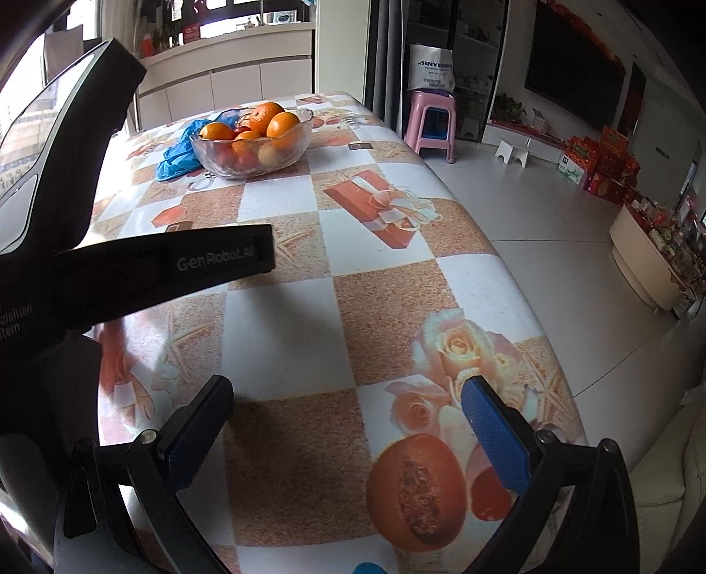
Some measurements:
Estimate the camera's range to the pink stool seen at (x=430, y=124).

53.9 in

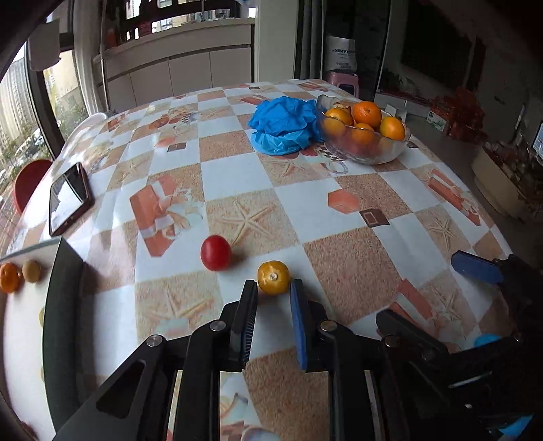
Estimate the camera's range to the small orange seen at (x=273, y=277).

4.7 in

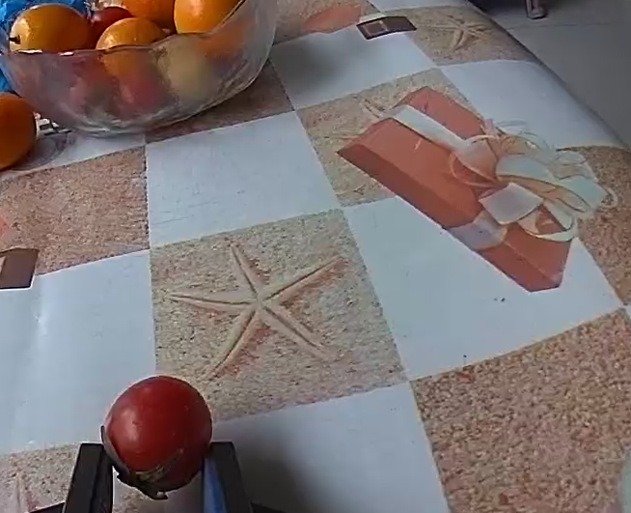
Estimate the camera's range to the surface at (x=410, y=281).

6.4 in

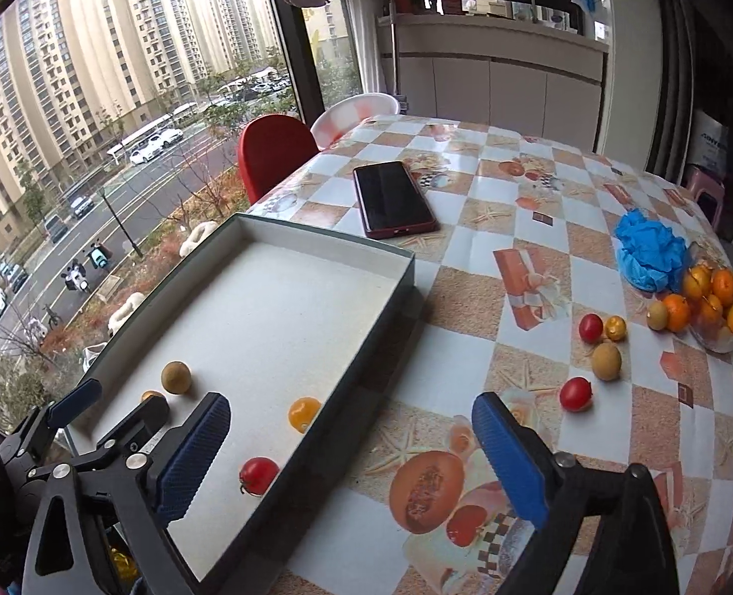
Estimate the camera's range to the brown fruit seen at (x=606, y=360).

6.5 in

